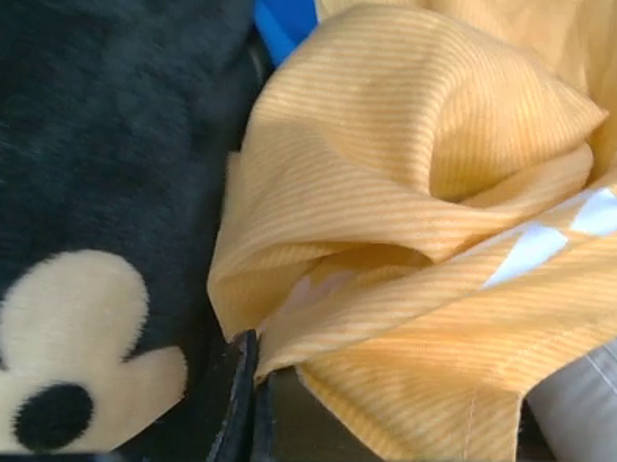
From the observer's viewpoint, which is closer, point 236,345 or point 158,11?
point 236,345

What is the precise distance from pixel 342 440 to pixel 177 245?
14.8 cm

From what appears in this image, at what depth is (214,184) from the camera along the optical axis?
230 millimetres

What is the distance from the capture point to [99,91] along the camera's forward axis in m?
0.191

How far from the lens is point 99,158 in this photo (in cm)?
19.4

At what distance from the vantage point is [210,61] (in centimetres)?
21.9

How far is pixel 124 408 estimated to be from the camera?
8.24 inches

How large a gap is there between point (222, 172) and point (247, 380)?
135mm

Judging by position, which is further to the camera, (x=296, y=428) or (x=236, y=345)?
(x=236, y=345)

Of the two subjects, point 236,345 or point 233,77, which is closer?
point 236,345

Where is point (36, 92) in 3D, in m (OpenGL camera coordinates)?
(-0.079, 0.040, -0.180)

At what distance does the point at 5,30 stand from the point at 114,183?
53 millimetres

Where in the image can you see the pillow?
[25, 128]

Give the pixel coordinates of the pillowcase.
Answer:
(447, 206)

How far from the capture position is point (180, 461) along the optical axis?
7.2 centimetres

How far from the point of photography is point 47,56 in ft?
0.591

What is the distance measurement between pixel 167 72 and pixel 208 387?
0.134 metres

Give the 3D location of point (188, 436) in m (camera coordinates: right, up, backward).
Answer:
(-0.016, -0.028, -0.082)

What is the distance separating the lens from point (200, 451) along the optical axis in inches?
2.98
